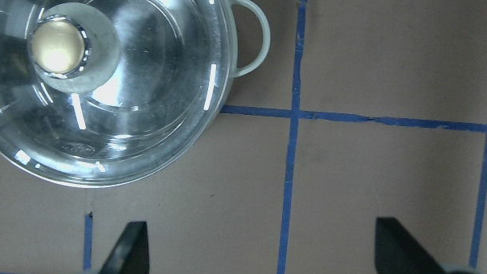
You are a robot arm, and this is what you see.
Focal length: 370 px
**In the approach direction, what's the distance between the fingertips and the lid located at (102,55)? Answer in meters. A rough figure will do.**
0.13

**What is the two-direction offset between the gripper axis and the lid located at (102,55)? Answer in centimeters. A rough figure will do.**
left by 11, up by 7

